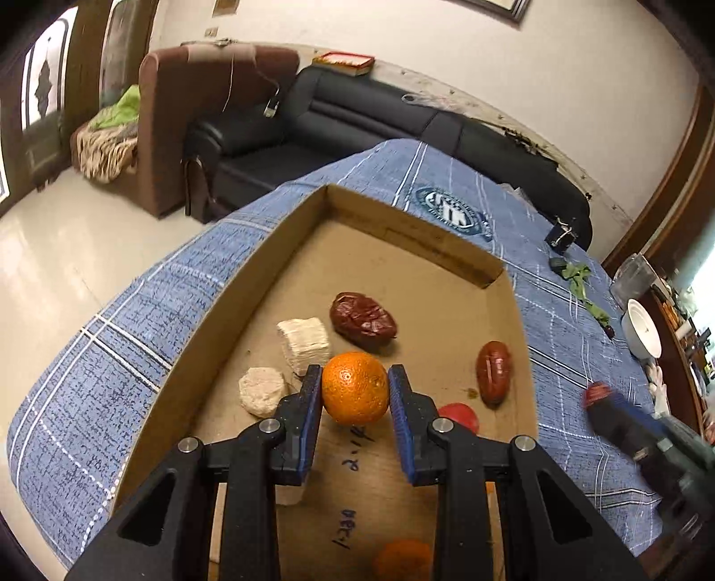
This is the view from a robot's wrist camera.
Under 50 cm from the camera, pixel (163,252)?
A. No B. Yes
A. No
Under 160 cm from the camera, pixel (151,132)?
A. No B. Yes
B. Yes
Under 280 cm from the camera, pixel (334,124)?
A. Yes B. No
A. Yes
Under 60 cm from the camera, pixel (548,288)?
A. No B. Yes
B. Yes
Under 9 cm from the camera, pixel (390,383)?
A. No B. Yes
A. No
Under 60 cm from the camera, pixel (423,125)?
A. Yes B. No
B. No
